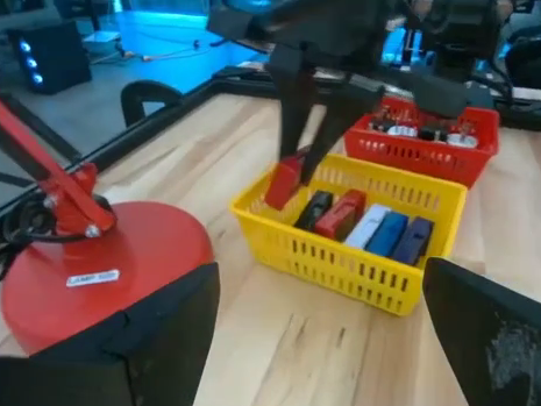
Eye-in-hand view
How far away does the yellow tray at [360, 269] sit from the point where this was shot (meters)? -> 0.24 meters
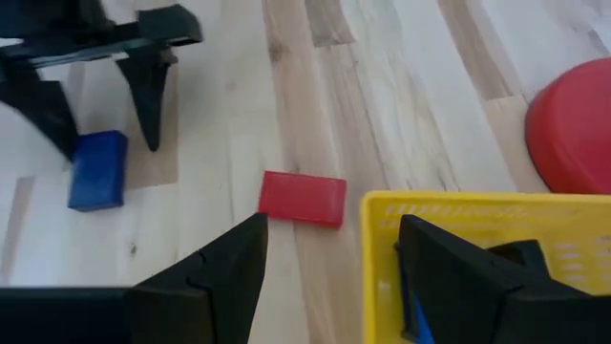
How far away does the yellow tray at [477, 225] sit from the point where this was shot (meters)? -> 0.21 meters
